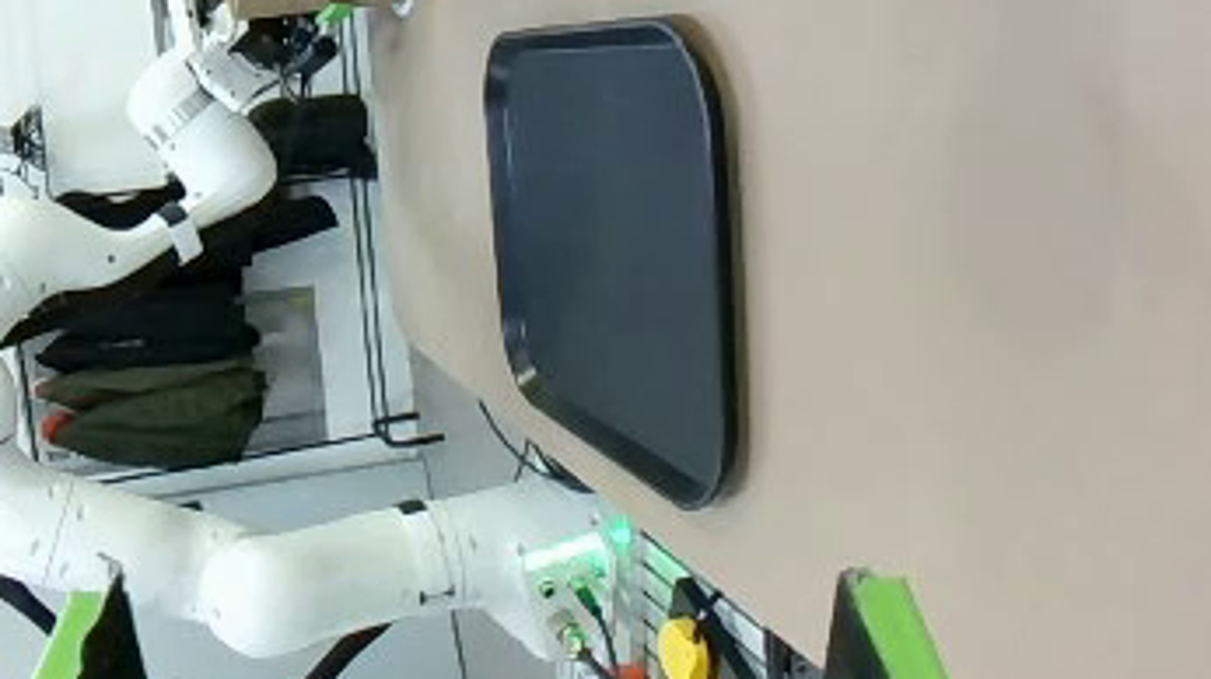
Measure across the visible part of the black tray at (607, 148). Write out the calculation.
Physical size ~ 26.4 cm
Edge pixels: (598, 27), (631, 470)
Size in the image = sqrt((631 - 598)**2 + (470 - 27)**2) = 444 px
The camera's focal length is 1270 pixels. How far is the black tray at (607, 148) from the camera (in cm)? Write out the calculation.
Distance from the camera = focal length * physical size / size in the image = 1270 * 26.4 / 444 = 75.5 cm
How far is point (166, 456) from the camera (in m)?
4.317
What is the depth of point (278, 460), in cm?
458.5
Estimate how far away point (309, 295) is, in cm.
458.3
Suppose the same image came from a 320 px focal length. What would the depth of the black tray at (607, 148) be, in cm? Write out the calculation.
Distance from the camera = focal length * physical size / size in the image = 320 * 26.4 / 444 = 19.0 cm
